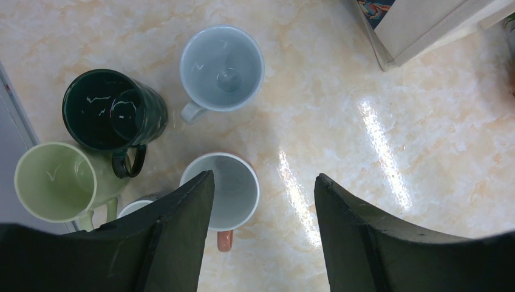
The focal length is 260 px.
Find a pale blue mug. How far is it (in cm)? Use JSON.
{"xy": [222, 61], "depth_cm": 31.7}
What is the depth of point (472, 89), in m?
0.363
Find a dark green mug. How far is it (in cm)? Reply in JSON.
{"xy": [115, 115], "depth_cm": 35.1}
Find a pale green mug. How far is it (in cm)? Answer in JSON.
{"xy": [67, 182], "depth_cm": 33.5}
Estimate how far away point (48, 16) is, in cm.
35.0
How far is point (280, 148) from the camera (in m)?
0.365
